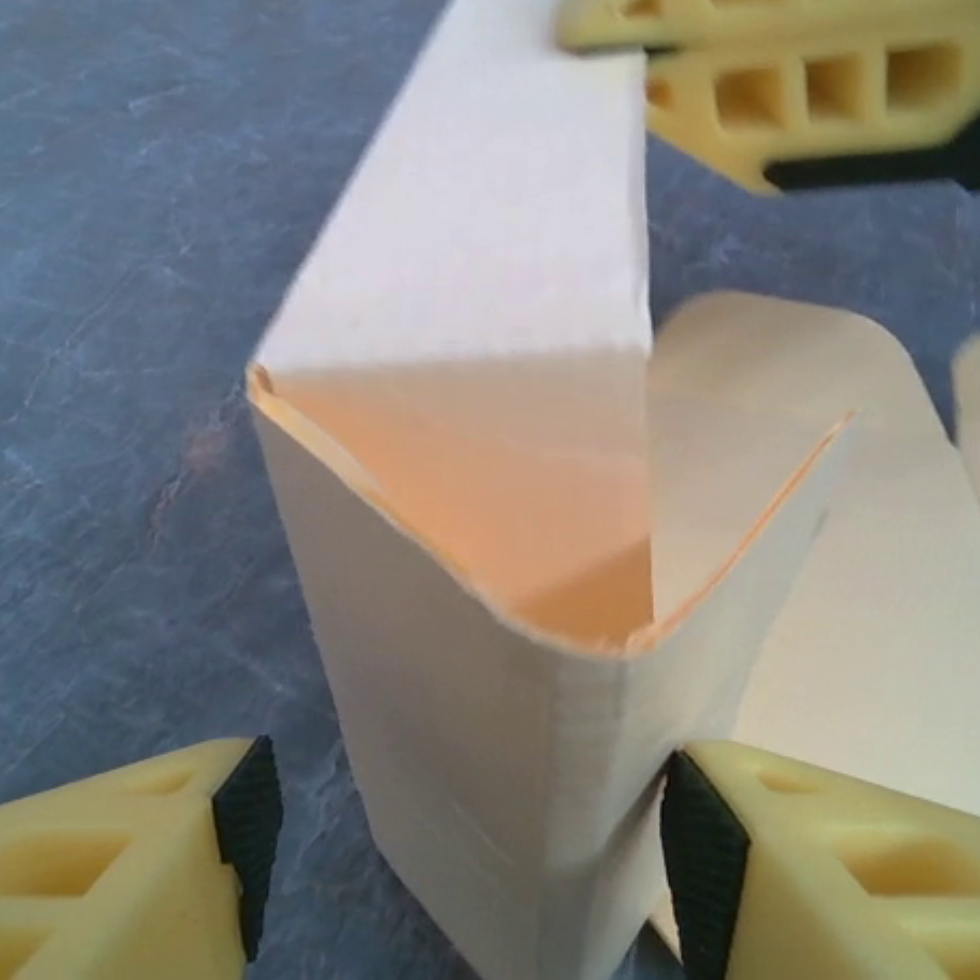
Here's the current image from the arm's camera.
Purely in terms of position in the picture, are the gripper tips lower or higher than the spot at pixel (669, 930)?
Higher

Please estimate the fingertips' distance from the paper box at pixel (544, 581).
Roughly 2.9 centimetres

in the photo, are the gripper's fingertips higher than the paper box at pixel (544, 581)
No

